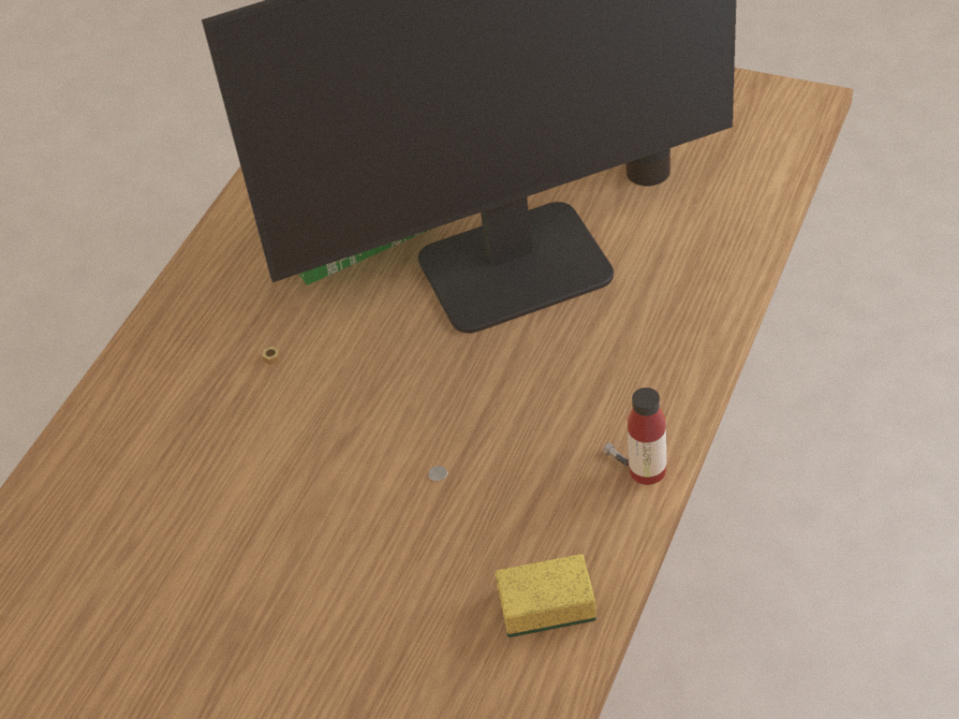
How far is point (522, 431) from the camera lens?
1.91 metres

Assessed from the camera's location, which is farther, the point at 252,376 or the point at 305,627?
the point at 252,376

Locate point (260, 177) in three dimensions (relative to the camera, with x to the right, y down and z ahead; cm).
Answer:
(-24.7, -20.5, 182.6)

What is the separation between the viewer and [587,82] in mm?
1911

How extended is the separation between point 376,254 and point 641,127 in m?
0.39

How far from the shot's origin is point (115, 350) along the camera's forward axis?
2055mm

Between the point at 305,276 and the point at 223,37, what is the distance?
1.537 ft

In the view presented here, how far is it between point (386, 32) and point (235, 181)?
56.4 cm

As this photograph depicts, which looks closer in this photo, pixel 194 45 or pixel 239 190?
pixel 239 190

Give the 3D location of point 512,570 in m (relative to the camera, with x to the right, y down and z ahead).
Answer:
(0.035, 0.225, 1.727)

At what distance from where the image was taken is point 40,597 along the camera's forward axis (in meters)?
1.81

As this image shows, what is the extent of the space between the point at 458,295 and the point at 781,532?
0.82m

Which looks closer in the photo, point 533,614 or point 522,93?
point 533,614

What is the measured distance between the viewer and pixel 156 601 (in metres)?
1.79

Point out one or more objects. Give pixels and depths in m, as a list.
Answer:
- bolt (614, 453): 1.858 m
- sponge (546, 595): 1.702 m

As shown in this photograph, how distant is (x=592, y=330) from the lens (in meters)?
2.00

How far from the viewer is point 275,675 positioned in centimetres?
171.4

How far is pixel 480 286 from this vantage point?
205.6 centimetres
